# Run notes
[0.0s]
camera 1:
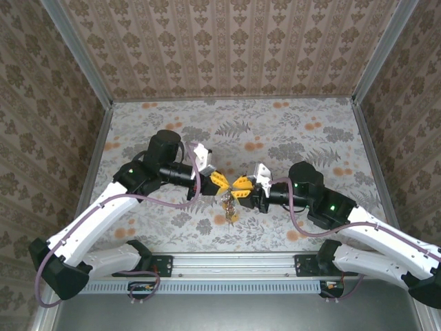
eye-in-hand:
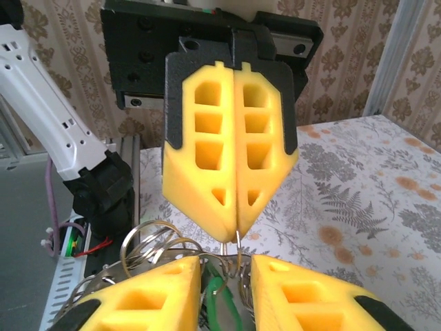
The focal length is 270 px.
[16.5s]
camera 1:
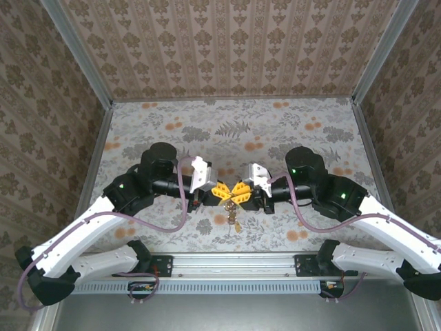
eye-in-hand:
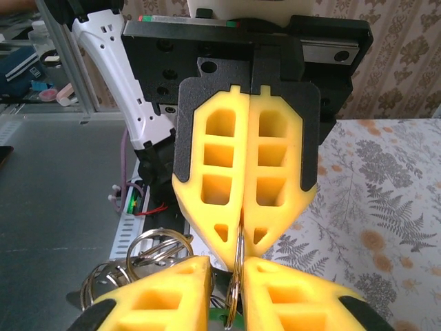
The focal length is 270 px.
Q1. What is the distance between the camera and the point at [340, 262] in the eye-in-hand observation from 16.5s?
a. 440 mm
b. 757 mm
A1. a.

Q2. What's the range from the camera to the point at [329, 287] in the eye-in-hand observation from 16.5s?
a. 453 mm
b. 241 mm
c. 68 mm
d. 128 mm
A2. c.

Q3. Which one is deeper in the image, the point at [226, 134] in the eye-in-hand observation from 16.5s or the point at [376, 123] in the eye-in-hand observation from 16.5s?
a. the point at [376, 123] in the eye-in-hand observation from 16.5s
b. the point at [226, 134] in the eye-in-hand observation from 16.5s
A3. a.

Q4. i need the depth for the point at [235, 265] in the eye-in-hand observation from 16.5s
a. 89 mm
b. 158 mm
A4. a.

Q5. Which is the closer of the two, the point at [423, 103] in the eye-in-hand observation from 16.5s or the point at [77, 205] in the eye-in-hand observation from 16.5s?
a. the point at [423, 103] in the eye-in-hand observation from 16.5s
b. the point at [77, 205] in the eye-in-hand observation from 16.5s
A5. b.

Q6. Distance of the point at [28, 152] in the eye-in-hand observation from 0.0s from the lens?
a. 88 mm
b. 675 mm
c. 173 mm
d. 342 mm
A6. b.

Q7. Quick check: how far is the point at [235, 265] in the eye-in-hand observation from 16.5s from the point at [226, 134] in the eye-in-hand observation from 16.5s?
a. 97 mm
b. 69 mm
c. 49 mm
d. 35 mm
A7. c.

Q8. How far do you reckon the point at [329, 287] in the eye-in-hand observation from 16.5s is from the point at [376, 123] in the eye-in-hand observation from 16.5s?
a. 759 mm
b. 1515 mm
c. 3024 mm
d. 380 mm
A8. a.

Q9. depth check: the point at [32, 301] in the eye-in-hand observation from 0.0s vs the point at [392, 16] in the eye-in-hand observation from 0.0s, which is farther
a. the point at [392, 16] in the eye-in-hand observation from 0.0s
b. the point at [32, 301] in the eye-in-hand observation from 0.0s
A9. a.

